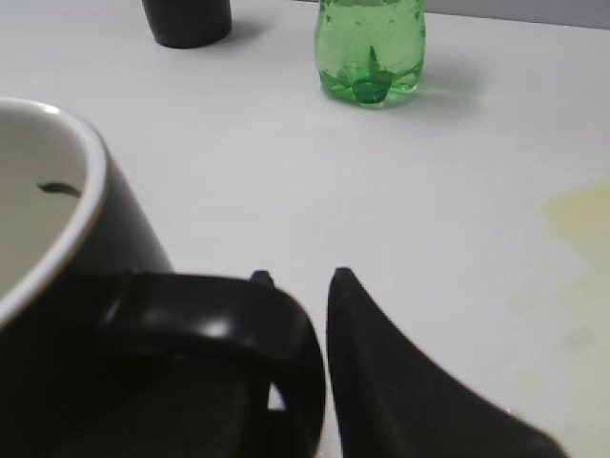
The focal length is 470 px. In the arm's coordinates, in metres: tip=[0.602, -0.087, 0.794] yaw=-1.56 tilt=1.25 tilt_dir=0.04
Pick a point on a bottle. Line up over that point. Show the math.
Bottle: pixel (369, 40)
Spot straight below the gripper: (311, 371)
Gap right in the picture ≈ 0.037 m
Gap up in the picture ≈ 0.154 m
Picture right, in the arm's axes = (cos(yaw), sin(yaw)) = (cos(-1.56), sin(-1.56)) = (0.011, -1.000)
Picture up, in the arm's axes = (-sin(yaw), cos(yaw)) = (1.000, 0.011)
Move = gap right · picture right + gap up · picture up = 0.037 · (0.011, -1.000) + 0.154 · (1.000, 0.011) = (0.154, -0.035) m
New position = tip + move = (0.602, -0.087) + (0.154, -0.035) = (0.756, -0.122) m
Distance to move = √(0.154² + (-0.035)²) = 0.158 m
Lined up to begin with (within 0.02 m)? 0.158 ≥ 0.02, so no
